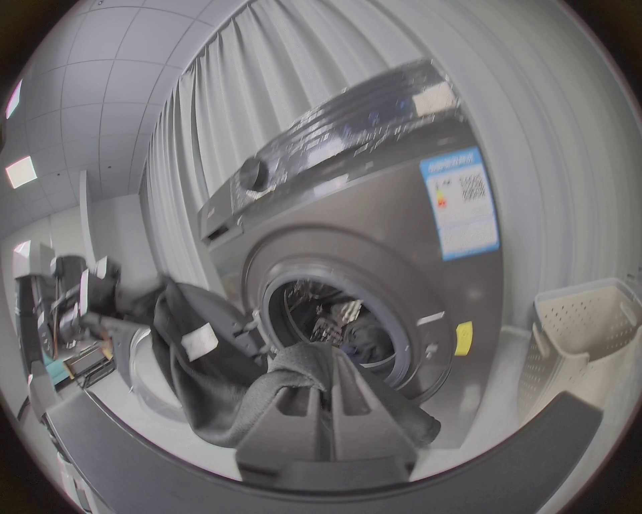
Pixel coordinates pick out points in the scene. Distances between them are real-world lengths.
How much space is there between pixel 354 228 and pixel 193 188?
1.46 m

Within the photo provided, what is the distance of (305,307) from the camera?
64.6cm

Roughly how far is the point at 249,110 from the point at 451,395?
1381 millimetres

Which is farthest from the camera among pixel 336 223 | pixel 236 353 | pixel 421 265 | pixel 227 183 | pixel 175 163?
pixel 175 163

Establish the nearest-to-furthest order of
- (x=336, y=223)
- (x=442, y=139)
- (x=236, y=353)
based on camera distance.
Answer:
1. (x=442, y=139)
2. (x=336, y=223)
3. (x=236, y=353)

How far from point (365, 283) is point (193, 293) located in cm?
37.3

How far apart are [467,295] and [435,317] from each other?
0.05m

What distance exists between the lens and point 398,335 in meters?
0.23

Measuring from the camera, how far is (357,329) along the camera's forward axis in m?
0.45

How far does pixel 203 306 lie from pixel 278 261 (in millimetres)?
223

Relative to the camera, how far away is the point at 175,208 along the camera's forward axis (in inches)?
46.73

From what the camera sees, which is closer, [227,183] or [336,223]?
[336,223]

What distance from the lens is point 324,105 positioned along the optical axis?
0.18 meters

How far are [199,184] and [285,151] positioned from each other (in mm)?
1249

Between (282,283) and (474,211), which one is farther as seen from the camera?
(282,283)

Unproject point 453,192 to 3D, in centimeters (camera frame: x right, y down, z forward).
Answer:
(13.6, -6.7, 14.6)

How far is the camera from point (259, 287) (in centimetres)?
36.9

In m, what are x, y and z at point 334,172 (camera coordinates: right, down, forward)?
(0.015, -0.103, 0.200)

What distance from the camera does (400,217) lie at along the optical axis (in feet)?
0.60

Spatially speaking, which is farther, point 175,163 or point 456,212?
point 175,163

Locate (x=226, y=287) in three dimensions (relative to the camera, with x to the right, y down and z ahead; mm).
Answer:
(-264, 87, 443)

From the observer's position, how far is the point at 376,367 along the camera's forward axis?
0.34m

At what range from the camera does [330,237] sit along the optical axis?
242mm
